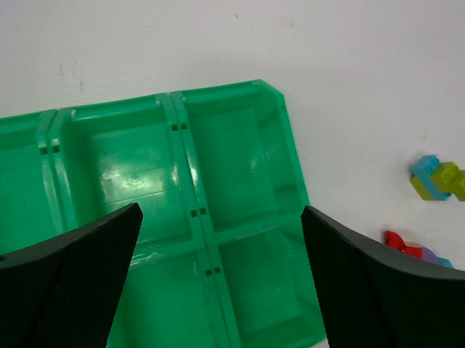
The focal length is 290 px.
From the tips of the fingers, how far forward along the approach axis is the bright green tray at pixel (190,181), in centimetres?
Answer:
Around 9.6 centimetres forward.
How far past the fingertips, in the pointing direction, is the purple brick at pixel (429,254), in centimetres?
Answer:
Close to 8.0 centimetres.
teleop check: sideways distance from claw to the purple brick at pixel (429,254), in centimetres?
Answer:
About 26.9 centimetres right, I think.
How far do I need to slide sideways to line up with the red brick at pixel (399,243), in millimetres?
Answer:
241 millimetres right, roughly.
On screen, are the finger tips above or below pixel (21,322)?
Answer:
The finger tips appear above pixel (21,322) in the 2D image.
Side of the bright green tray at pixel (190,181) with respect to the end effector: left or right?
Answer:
I'm going with left.
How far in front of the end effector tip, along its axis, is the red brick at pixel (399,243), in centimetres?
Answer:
Estimated 10.0 centimetres.
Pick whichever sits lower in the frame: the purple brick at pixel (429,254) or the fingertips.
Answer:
The purple brick at pixel (429,254) is lower in the frame.
